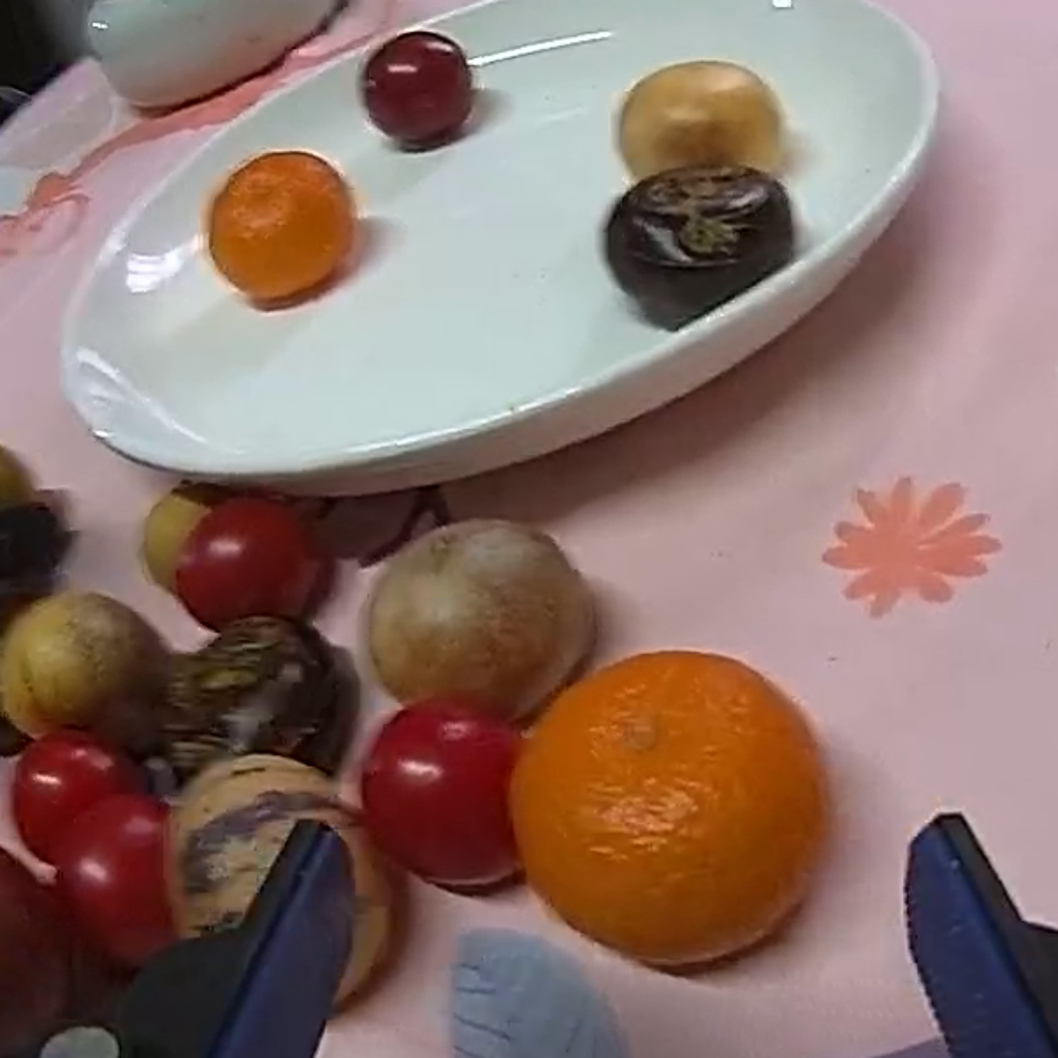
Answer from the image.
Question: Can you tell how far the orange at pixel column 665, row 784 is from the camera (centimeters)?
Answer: 14.3 centimeters

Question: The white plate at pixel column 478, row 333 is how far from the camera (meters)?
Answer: 0.269 meters

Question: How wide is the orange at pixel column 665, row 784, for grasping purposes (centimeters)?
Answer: 4.5 centimeters

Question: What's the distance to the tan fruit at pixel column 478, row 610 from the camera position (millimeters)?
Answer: 184 millimeters

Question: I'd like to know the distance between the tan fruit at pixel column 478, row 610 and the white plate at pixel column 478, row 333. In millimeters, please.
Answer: 108 millimeters

